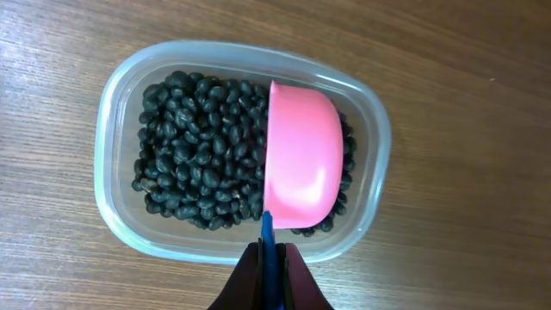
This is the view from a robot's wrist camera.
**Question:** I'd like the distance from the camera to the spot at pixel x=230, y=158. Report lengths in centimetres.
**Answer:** 17.0

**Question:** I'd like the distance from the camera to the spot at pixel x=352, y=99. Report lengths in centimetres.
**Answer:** 16.8

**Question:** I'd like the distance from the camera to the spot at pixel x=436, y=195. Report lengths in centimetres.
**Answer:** 27.6

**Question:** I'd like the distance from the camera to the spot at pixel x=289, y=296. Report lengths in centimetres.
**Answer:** 6.1

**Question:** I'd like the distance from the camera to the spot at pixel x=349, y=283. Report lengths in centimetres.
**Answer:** 27.5

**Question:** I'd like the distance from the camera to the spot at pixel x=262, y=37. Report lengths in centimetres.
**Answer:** 21.3

